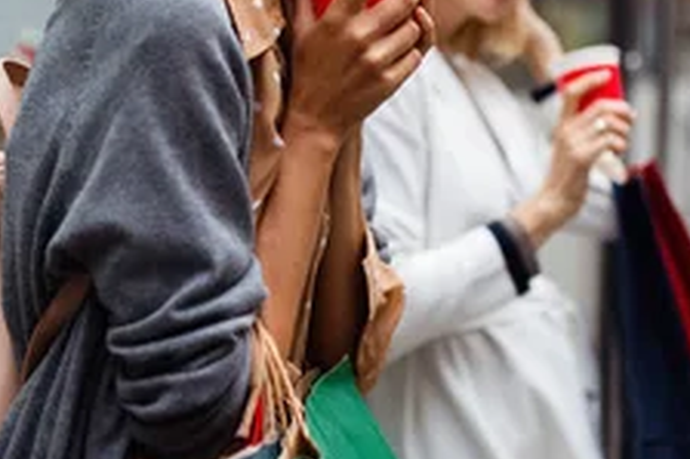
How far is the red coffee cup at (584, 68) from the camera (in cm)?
218.0
